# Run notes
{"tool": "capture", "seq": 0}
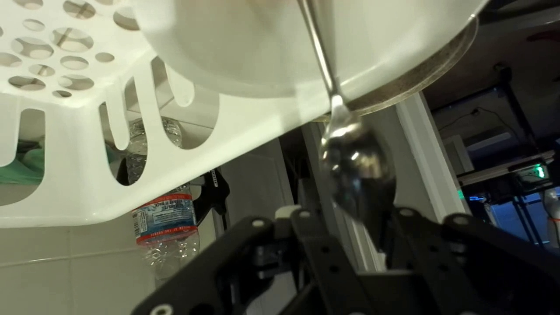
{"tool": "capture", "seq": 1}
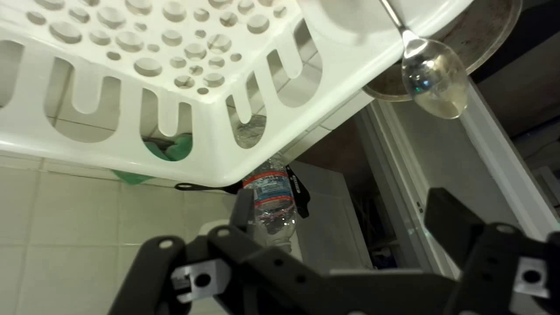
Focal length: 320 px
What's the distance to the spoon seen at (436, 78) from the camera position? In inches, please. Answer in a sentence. It's 9 in away.
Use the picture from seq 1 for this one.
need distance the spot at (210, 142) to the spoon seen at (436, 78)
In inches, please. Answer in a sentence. It comes to 10 in.
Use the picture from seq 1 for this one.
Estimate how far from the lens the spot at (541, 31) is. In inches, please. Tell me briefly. 60 in from the camera.
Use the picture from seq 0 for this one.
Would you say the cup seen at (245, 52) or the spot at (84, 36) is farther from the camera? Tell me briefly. The spot at (84, 36).
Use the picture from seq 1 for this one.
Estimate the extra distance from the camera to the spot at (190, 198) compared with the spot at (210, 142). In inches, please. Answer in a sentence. That's about 10 in.
